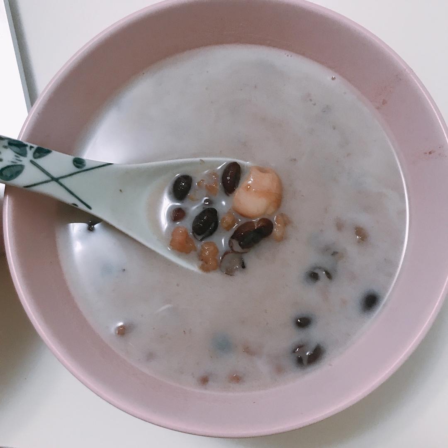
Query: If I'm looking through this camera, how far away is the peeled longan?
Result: 21.4cm
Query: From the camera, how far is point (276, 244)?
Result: 21.9cm
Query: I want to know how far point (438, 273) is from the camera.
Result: 20.1cm
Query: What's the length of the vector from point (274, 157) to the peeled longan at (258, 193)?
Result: 1.7cm
